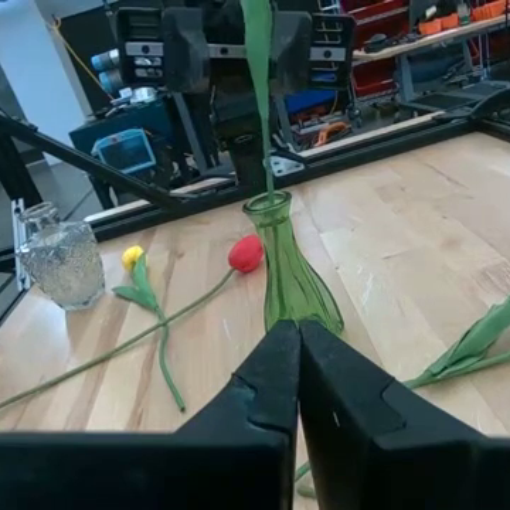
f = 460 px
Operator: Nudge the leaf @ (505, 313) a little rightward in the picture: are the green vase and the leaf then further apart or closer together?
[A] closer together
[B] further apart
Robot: [B] further apart
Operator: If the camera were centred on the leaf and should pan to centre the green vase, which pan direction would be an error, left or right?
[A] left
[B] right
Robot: [B] right
